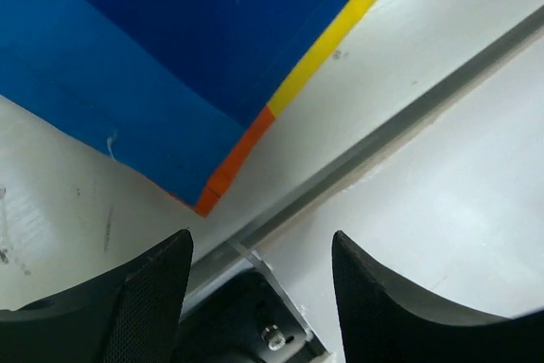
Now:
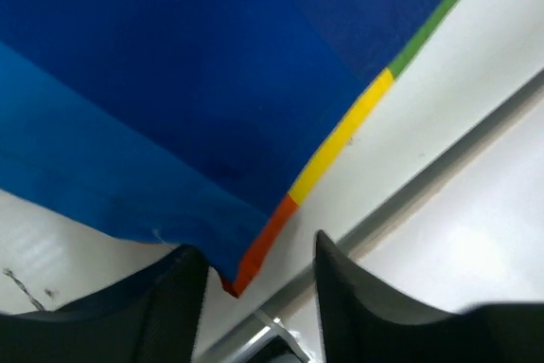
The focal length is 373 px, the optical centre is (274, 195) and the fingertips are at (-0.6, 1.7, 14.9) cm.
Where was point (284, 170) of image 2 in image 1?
[265, 76]
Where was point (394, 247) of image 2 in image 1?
[383, 180]
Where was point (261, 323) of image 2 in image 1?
[235, 253]
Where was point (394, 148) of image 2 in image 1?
[384, 69]
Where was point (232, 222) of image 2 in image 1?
[203, 133]
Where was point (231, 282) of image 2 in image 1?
[200, 198]
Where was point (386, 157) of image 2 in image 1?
[376, 78]
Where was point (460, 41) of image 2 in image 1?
out of view
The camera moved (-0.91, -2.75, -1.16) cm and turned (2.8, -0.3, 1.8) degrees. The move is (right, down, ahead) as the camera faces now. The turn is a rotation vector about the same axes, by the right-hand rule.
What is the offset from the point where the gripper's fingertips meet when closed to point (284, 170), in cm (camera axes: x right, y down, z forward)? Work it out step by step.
Same point in image 1: (265, 76)
Lens distortion: small
With the camera's turn undone = (265, 76) rotated by (-2.8, 0.3, -1.8) degrees = (264, 96)
Disparity in y = 96 - 170 = -74 px
Pixels from centre = 96 - 195 = -99 px
Depth = (focal length * move down - pixels from centre * move ahead) / disparity = (373 * (-2.75) - (-99) * (-1.16)) / (-74) = (-1025.75 - 114.84) / (-74) = -1140.59 / (-74) = 15.4 cm
Right of the camera = (x - centre x) * depth / focal length = (284 - 274) * 15.4 / 373 = 0.4 cm
Down from the camera = (y - centre y) * depth / focal length = (170 - 195) * 15.4 / 373 = -1.0 cm
From the fingertips = (right, down, depth) - fingertips = (0.4, -1.0, 15.4) - (-0.6, 1.7, 14.9) = (1.0, -2.7, 0.5) cm
Between the fingers? no
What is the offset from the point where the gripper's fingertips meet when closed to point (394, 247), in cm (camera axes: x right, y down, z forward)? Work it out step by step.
Same point in image 1: (383, 180)
Lens distortion: small
With the camera's turn undone = (383, 180) rotated by (-2.8, 0.3, -1.8) degrees = (385, 195)
Disparity in y = 195 - 247 = -52 px
Pixels from centre = 195 - 195 = 0 px
Depth = (focal length * move down - pixels from centre * move ahead) / disparity = (373 * (-2.75) - 0 * (-1.16)) / (-52) = (-1025.75 - 0) / (-52) = -1025.75 / (-52) = 19.7 cm
Right of the camera = (x - centre x) * depth / focal length = (394 - 274) * 19.7 / 373 = 6.3 cm
Down from the camera = (y - centre y) * depth / focal length = (247 - 195) * 19.7 / 373 = 2.7 cm
From the fingertips = (right, down, depth) - fingertips = (6.3, 2.7, 19.7) - (-0.6, 1.7, 14.9) = (6.9, 1.0, 4.8) cm
Between the fingers? no
